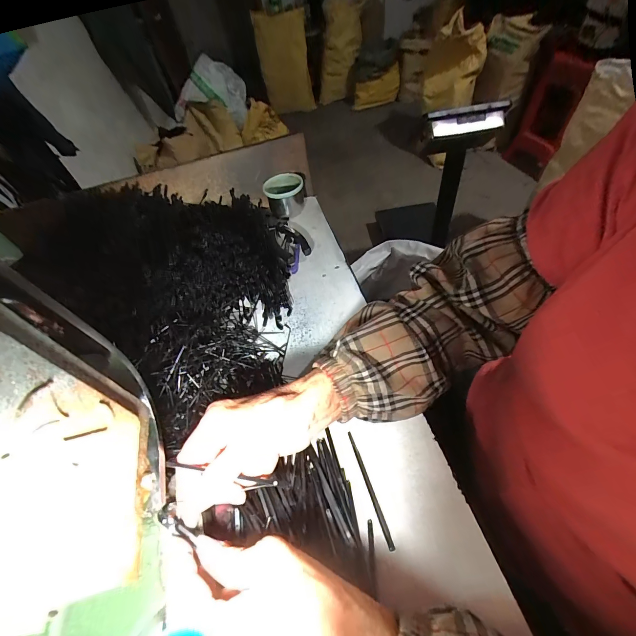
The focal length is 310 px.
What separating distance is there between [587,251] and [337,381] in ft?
0.658

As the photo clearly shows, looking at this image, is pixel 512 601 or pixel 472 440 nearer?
pixel 512 601

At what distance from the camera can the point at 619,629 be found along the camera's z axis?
248 millimetres

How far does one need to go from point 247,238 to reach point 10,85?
0.544m

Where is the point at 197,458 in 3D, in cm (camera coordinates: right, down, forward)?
(-9.6, 11.2, 24.9)

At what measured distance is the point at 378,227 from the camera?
1.675m

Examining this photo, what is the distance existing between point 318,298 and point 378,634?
34.0 centimetres

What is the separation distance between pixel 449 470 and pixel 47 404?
0.967ft

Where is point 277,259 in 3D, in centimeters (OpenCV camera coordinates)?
(-6.2, -8.9, 47.7)

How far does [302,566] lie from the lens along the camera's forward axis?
17.7cm

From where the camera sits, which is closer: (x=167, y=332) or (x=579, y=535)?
(x=579, y=535)

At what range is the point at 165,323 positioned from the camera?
370 millimetres

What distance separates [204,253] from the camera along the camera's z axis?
40.4 centimetres

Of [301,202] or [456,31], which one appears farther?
[456,31]

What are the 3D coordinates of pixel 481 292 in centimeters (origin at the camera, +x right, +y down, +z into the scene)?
(14.1, -2.2, 27.0)

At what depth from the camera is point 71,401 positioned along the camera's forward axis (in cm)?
13.5

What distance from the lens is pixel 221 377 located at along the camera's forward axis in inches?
13.78

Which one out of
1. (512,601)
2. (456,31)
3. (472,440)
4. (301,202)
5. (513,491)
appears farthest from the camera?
(456,31)

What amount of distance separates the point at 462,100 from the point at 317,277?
2267 millimetres

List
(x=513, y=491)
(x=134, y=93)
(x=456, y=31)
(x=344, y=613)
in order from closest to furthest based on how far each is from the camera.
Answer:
(x=344, y=613) → (x=513, y=491) → (x=134, y=93) → (x=456, y=31)

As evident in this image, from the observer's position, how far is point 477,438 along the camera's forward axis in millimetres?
391

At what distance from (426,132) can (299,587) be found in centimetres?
108.8

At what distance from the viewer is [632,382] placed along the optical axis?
191 millimetres
